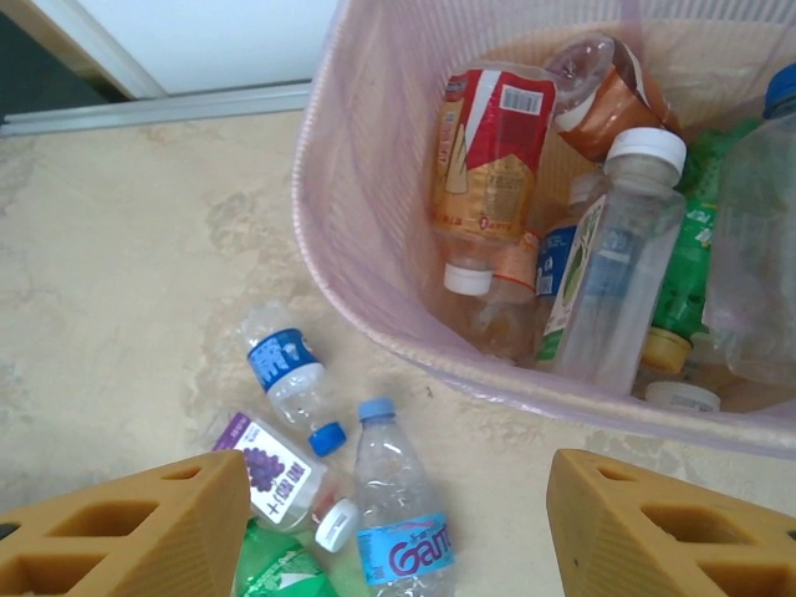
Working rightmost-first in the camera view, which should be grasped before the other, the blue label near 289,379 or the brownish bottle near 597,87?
The brownish bottle.

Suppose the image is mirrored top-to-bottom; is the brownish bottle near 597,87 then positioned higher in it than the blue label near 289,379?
No.

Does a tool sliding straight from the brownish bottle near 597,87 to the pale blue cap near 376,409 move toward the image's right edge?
No.

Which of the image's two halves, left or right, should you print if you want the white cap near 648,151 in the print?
Right.

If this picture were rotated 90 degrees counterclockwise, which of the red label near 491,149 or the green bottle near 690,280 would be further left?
The red label.

